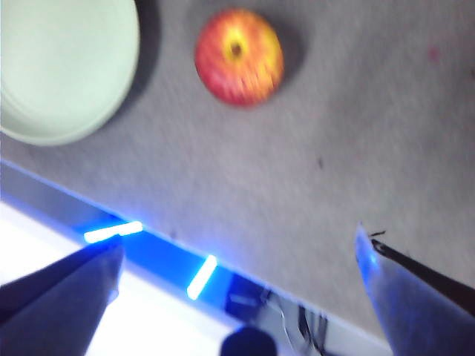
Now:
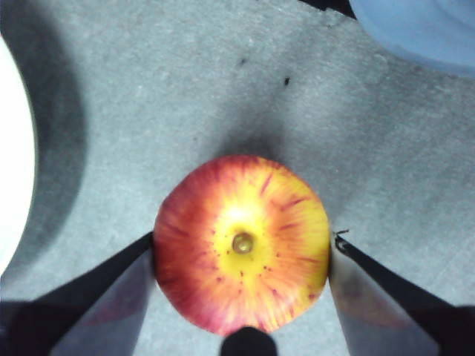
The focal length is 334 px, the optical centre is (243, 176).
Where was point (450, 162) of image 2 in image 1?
[366, 33]
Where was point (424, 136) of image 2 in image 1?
[350, 18]
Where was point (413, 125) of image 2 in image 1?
[343, 12]
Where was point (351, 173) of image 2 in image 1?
[307, 43]
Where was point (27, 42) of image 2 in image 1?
out of view
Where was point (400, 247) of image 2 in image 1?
[338, 86]
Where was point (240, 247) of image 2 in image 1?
[233, 51]
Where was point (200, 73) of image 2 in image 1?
out of view
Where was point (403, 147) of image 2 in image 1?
[337, 25]
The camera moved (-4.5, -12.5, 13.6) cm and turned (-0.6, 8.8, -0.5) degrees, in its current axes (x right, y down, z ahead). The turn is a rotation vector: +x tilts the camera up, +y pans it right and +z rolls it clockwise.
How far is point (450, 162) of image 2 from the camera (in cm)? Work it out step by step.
In image 1: (366, 33)
Lens distortion: small
With the camera's turn undone = (366, 33) rotated by (0.6, -8.8, 0.5) degrees = (312, 36)
Parallax in x = 312 − 450 = -138 px
Pixels from centre = 312 − 243 = 69 px
Depth = (focal length × move right − pixels from centre × move ahead) ÷ parallax = (334 × (-4.5) − 69 × 13.6) ÷ (-138) = (-1503 − 938.4) ÷ (-138) = -2441.4 ÷ (-138) = 17.7 cm
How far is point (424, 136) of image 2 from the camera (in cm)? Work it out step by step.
In image 1: (350, 18)
Lens distortion: small
With the camera's turn undone = (350, 18) rotated by (0.6, -8.8, 0.5) degrees = (297, 20)
Parallax in x = 297 − 424 = -127 px
Pixels from centre = 297 − 243 = 54 px
Depth = (focal length × move right − pixels from centre × move ahead) ÷ parallax = (334 × (-4.5) − 54 × 13.6) ÷ (-127) = (-1503 − 734.4) ÷ (-127) = -2237.4 ÷ (-127) = 17.6 cm
